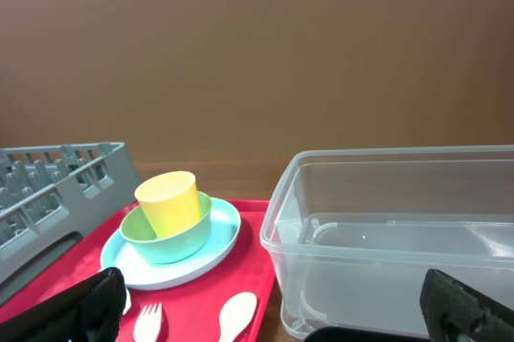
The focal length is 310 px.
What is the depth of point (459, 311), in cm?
7.7
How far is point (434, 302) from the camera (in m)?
0.087
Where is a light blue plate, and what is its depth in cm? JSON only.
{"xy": [148, 275], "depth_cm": 36.9}
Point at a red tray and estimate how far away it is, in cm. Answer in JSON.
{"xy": [192, 300], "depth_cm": 33.1}
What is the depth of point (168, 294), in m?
0.344
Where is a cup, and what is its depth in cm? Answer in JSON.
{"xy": [167, 193], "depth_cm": 37.8}
